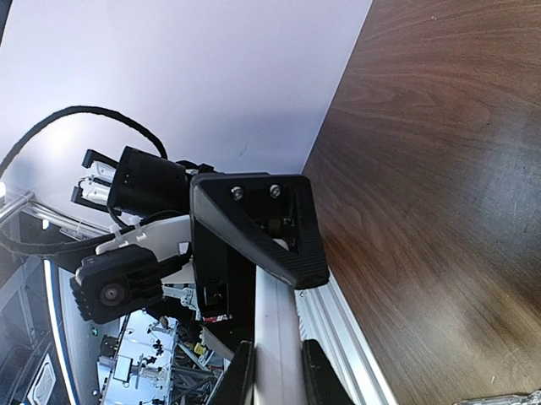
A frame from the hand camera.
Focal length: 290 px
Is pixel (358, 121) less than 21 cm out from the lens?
No
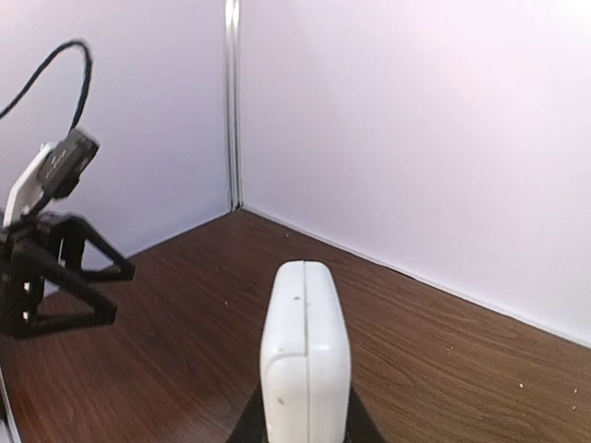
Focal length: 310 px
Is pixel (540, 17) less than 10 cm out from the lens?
No
